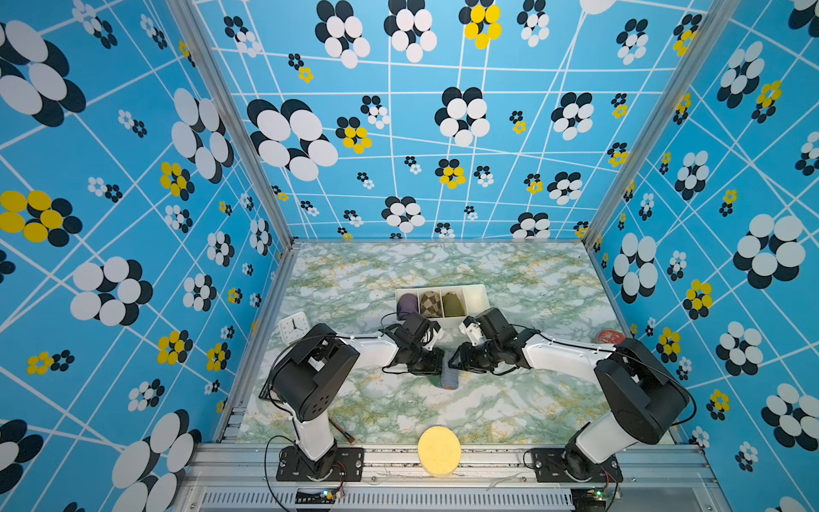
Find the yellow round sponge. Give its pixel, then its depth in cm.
(439, 449), 74.6 cm
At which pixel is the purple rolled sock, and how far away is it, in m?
(408, 304), 0.982 m
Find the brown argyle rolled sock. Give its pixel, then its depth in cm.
(430, 301), 98.2 cm
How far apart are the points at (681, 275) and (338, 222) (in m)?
1.093
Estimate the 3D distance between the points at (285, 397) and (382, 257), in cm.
73.1
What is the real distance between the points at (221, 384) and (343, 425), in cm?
36.8
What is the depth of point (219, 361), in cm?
86.5
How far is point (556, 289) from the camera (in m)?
1.079
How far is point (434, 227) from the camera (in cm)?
122.7
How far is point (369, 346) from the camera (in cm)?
58.6
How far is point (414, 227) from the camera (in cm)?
122.8
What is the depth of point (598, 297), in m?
1.061
